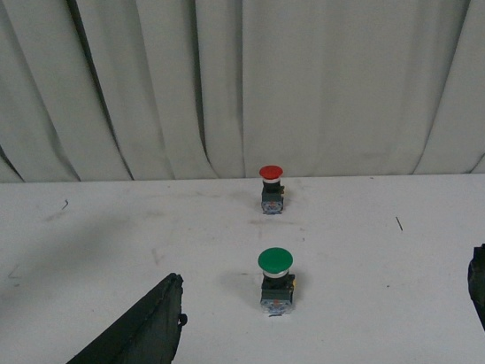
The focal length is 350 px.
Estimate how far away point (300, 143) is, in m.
0.656
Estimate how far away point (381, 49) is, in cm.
55.5
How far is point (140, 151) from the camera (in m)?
0.671
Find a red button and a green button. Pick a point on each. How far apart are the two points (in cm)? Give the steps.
Red button: at (270, 173), depth: about 57.0 cm
Green button: at (274, 259), depth: about 38.5 cm
Gap across the image: about 10.7 cm
Depth gap = 57.0 - 38.5 = 18.5 cm
Distance = sqrt(gap across the image^2 + depth gap^2) = sqrt(10.7^2 + 18.5^2) = 21.4 cm
